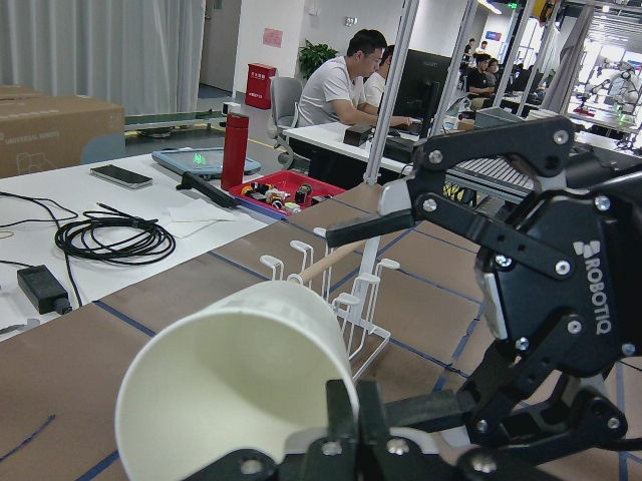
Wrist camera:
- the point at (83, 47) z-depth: 136.3 inches
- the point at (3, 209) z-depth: 40.7 inches
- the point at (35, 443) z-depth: 18.2 inches
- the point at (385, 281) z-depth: 35.7 inches
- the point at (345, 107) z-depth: 101.4 inches
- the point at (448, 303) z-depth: 34.5 inches
